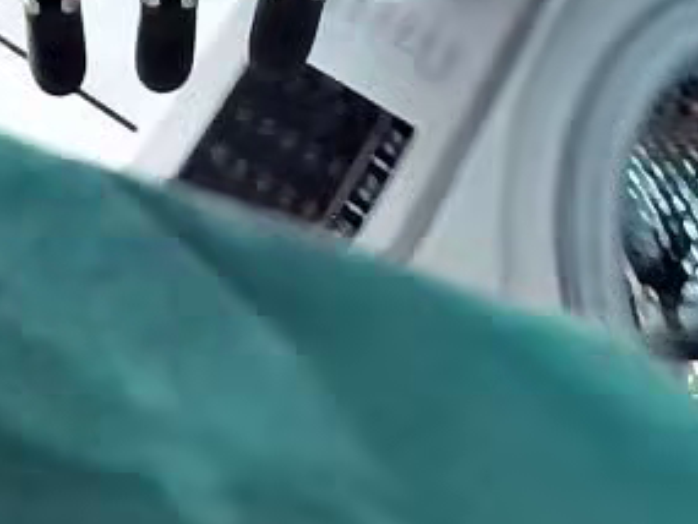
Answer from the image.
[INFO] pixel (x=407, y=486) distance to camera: 150 millimeters
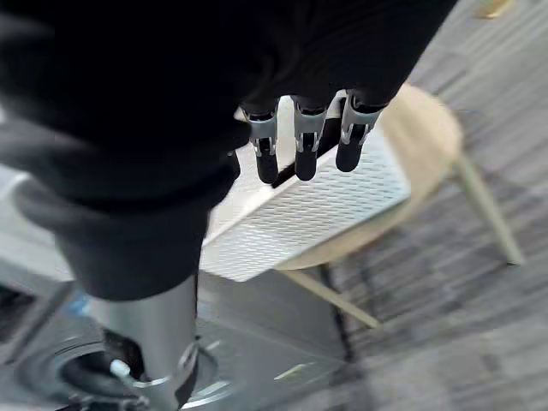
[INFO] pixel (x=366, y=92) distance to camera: 105 millimeters
